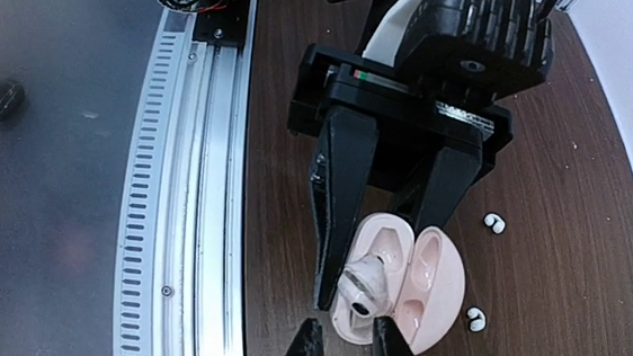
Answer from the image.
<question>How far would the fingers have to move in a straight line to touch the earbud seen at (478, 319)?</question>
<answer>370 millimeters.</answer>
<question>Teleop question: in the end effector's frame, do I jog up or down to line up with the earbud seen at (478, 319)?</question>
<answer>Down.</answer>
